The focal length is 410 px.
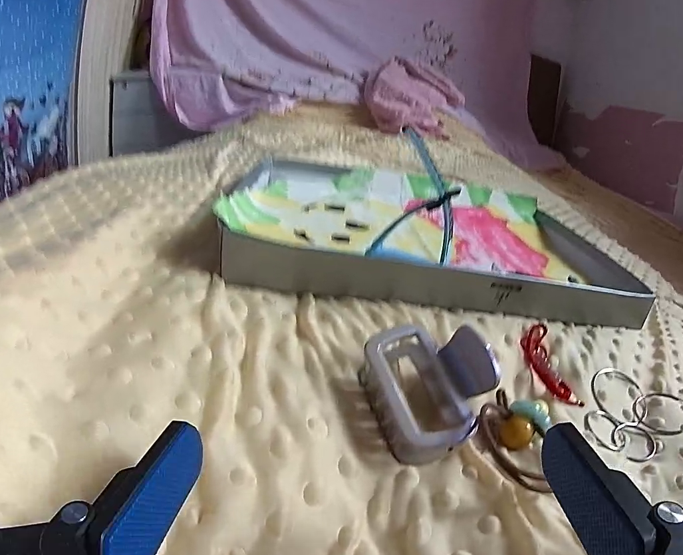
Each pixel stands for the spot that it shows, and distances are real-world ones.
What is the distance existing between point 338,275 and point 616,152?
1.63m

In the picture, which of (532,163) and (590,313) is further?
(532,163)

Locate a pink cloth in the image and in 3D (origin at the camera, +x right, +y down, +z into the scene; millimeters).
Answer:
[413, 91], at (231, -633, 1273)

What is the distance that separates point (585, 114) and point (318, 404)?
1.91 m

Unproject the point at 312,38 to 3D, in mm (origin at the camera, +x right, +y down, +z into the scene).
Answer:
(-131, -946, 1420)

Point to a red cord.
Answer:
(546, 365)

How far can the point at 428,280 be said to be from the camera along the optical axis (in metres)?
0.24

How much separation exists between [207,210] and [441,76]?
1.31 m

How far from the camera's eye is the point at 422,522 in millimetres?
132

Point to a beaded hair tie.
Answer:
(519, 428)

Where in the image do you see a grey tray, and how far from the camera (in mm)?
(433,289), 248 mm

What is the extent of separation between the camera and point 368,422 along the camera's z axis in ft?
0.57

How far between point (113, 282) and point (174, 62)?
134.9 centimetres

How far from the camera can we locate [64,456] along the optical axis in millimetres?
103

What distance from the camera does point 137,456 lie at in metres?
0.12

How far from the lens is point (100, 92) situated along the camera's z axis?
1.14m

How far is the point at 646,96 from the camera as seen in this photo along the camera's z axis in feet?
3.67

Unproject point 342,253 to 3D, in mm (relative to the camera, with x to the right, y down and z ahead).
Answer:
(0, -14, 233)

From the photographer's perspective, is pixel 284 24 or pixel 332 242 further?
pixel 284 24

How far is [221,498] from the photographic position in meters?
0.12

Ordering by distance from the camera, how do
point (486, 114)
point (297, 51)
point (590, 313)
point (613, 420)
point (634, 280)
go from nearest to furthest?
1. point (613, 420)
2. point (590, 313)
3. point (634, 280)
4. point (297, 51)
5. point (486, 114)
